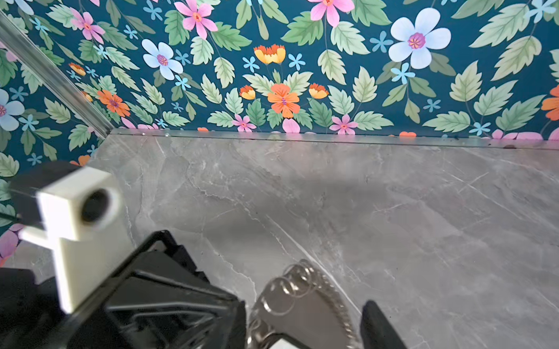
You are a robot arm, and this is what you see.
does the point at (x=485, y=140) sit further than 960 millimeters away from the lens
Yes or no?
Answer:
No
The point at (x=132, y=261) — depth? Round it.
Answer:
21 centimeters
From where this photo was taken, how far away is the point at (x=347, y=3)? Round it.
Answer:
38 centimeters
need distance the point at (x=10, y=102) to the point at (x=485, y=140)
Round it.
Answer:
104 centimeters
